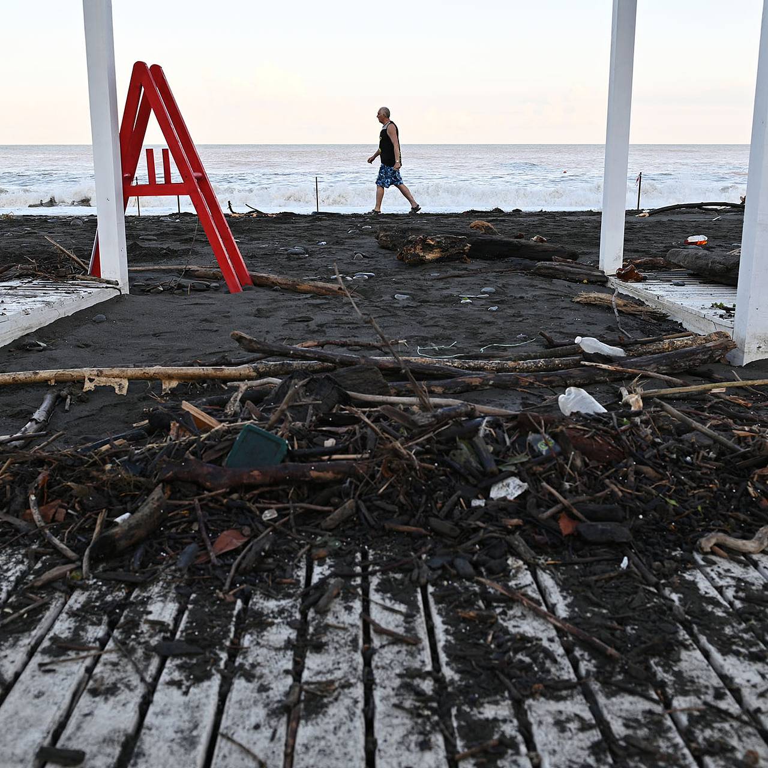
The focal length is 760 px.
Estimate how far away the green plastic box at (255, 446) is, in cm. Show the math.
Endpoints: (228, 452), (287, 452)
Physical size: about 21.1 cm
Size in pixels = 287 - 228 = 59 px
Distance = focal length * physical size / size in pixels = 760 * 21.1 / 59 = 271.8 cm
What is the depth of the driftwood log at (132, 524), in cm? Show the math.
Endpoints: (94, 558), (167, 496)
Physical size: about 30.4 cm
Size in pixels = sqrt((167 - 94)^2 + (558 - 496)^2) = 96 px
Distance = focal length * physical size / size in pixels = 760 * 30.4 / 96 = 240.7 cm
